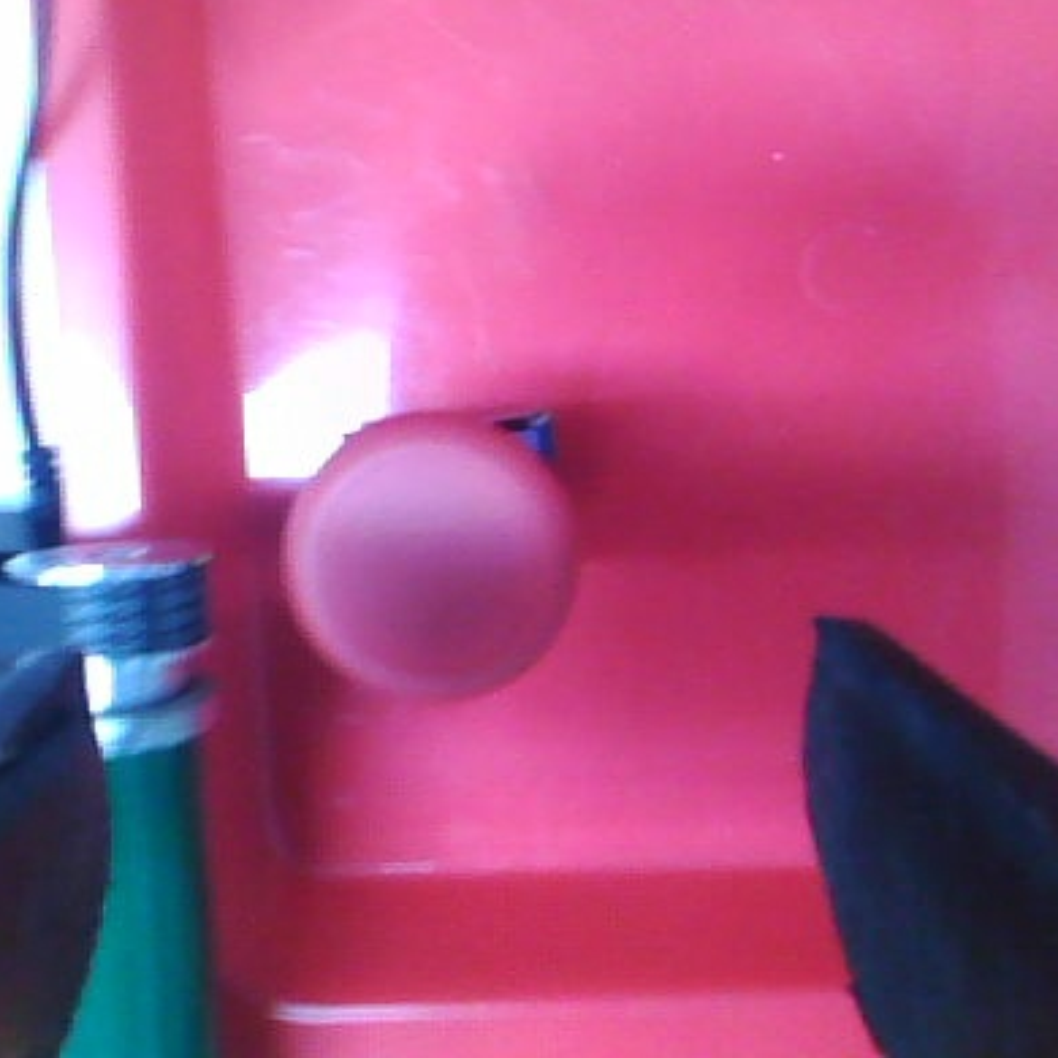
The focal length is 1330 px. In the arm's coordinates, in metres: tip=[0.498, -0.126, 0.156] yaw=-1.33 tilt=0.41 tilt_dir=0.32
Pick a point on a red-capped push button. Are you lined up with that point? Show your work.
Red-capped push button: pixel (429, 549)
Where the gripper would land: (487, 647)
Offset right in the image ≈ -0.007 m
Offset up in the image ≈ 0.013 m
Image right, in the arm's axes = (cos(yaw), sin(yaw)) = (cos(-1.33), sin(-1.33)) = (0.238, -0.971)
Image up, in the arm's axes = (-sin(yaw), cos(yaw)) = (0.971, 0.238)
Move = offset right × image right + offset up × image up = -0.007 × (0.238, -0.971) + 0.013 × (0.971, 0.238) = (0.011, 0.010) m
Goal = tip + move = (0.498, -0.126) + (0.011, 0.010) = (0.509, -0.116) m
Distance to move = √(0.011² + 0.010²) = 0.015 m
Lined up (within 0.02 m)? 0.015 < 0.02, so yes
